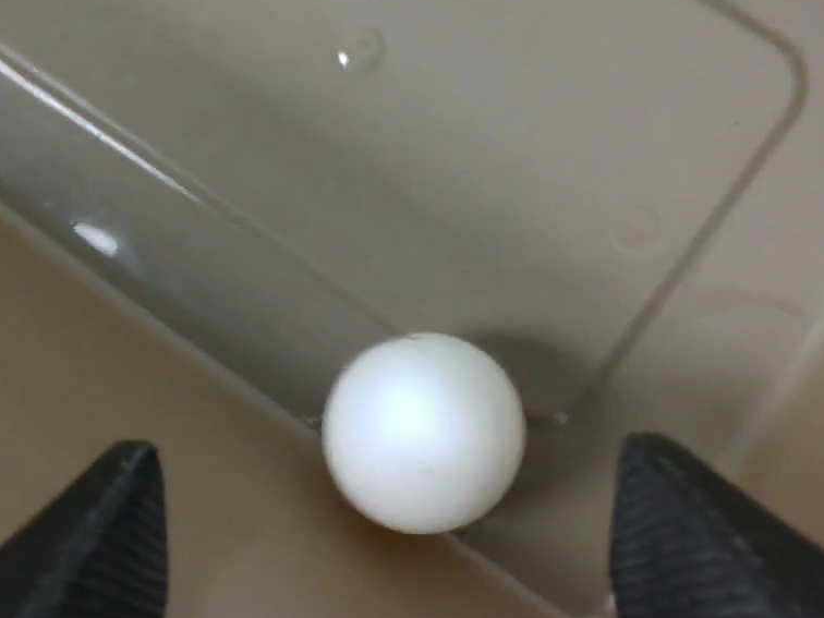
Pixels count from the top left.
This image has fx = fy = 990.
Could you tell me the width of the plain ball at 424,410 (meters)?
0.041 m
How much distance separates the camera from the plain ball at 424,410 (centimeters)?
19.5 cm
